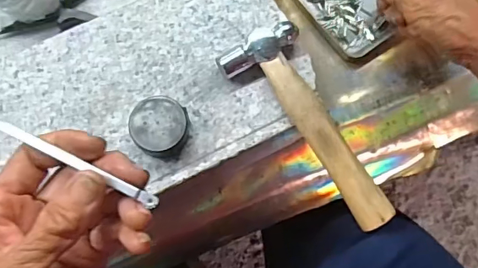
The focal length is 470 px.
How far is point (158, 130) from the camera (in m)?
0.305
